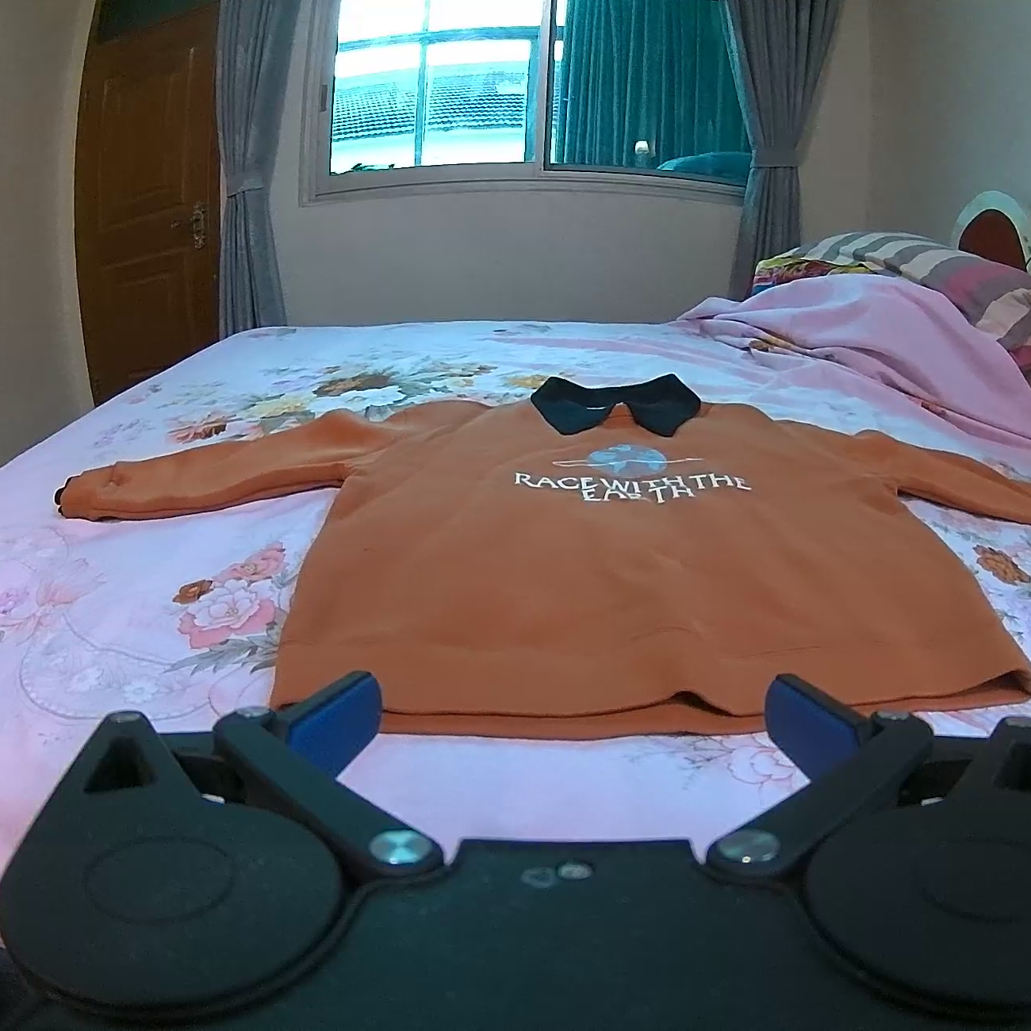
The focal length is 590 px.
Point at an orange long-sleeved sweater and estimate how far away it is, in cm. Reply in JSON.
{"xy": [523, 577], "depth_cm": 38.0}
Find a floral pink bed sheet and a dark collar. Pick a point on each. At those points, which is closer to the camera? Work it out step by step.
Floral pink bed sheet: pixel (82, 621), depth: about 31.0 cm
Dark collar: pixel (660, 406), depth: about 69.8 cm
Compare the depths: 31.0 < 69.8
Answer: floral pink bed sheet
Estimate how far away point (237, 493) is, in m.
0.48
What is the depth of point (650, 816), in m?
0.23
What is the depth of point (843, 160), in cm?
170.5
